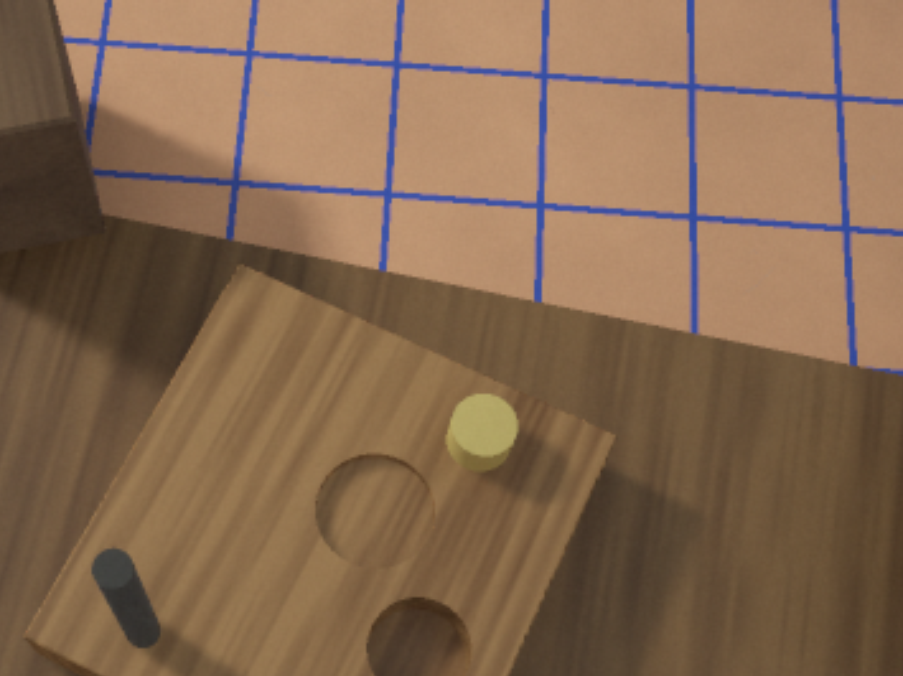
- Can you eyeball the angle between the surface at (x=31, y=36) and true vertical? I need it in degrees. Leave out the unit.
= 90
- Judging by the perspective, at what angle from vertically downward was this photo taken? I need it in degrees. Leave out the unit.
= 25
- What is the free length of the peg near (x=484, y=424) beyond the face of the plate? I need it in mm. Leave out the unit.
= 11
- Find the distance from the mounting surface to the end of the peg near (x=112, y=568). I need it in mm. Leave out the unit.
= 58
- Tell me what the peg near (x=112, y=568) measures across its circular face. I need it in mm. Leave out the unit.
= 8
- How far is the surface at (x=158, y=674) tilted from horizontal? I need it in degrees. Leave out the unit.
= 0
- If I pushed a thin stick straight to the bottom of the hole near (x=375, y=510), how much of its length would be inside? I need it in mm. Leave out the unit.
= 3
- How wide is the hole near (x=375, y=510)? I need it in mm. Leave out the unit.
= 30
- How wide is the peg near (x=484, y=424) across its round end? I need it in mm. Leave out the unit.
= 16
